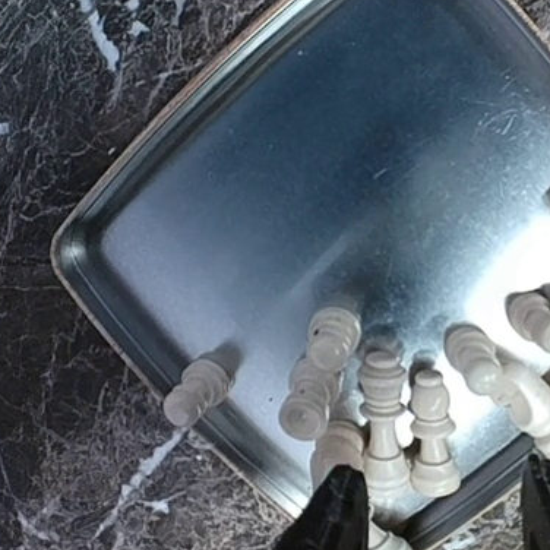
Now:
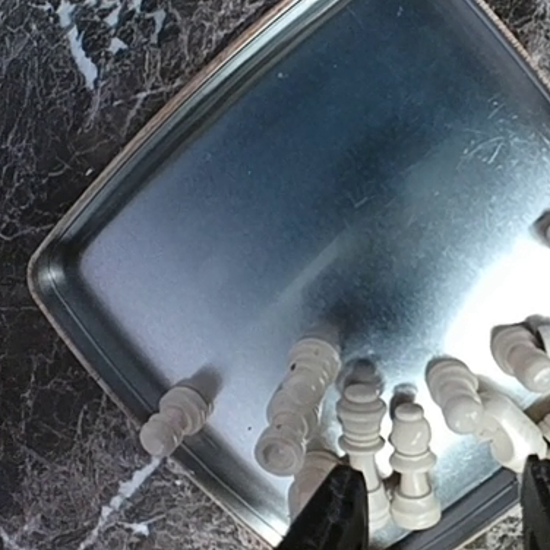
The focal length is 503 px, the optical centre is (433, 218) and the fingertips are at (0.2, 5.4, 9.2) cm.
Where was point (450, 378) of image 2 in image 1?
[468, 343]
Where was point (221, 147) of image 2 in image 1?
[243, 122]
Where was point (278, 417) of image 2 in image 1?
[301, 383]
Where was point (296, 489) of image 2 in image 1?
[317, 457]
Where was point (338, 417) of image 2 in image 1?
[359, 385]
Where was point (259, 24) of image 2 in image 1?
[278, 5]
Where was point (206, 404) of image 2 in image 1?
[229, 376]
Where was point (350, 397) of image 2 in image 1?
[371, 363]
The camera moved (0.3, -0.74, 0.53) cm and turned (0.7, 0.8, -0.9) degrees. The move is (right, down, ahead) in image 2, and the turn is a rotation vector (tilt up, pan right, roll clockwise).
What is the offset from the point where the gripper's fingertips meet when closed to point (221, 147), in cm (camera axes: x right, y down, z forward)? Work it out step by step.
Same point in image 1: (243, 122)
Lens distortion: significant, but it mostly cancels in the depth
Without the rotation = (243, 122) rotated by (-0.7, -0.8, 0.9) degrees = (237, 125)
Disparity in y = 125 − 147 = -22 px
Pixels from centre = 125 − 218 = -93 px
Depth = (focal length × move down − pixels from centre × move ahead) ÷ disparity = (503 × (-0.74) − (-93) × 0.53) ÷ (-22) = (-372.22 − (-49.29)) ÷ (-22) = -322.93 ÷ (-22) = 14.7 cm
Right of the camera ≈ -6.6 cm
Down from the camera ≈ -2.2 cm
Offset = (right, down, depth) − fingertips = (-6.6, -2.2, 14.7) − (0.2, 5.4, 9.2) = (-6.8, -7.6, 5.5) cm
Between the fingers? no
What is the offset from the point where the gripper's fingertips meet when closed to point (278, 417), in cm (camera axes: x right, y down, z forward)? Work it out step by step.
Same point in image 1: (301, 383)
Lens distortion: too large to triangulate
Depth by eye ≈ 13.0 cm
Right of the camera ≈ -4.4 cm
Down from the camera ≈ 5.6 cm
Offset = (right, down, depth) − fingertips = (-4.4, 5.6, 13.0) − (0.2, 5.4, 9.2) = (-4.6, 0.2, 3.8) cm
Between the fingers? no
